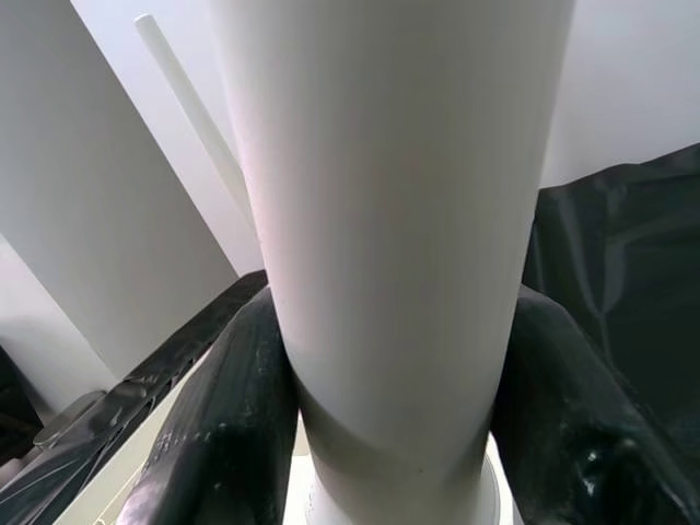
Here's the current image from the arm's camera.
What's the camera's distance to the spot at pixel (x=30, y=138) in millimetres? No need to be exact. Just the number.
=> 806
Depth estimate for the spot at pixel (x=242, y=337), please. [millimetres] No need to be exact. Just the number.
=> 66
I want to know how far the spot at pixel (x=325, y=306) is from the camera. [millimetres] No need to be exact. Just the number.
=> 56
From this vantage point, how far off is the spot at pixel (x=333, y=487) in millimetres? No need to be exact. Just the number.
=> 78
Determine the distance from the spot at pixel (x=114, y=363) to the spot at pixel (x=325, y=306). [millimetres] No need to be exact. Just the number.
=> 1016
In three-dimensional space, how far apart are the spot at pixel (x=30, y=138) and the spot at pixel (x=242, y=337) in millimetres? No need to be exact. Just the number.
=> 964
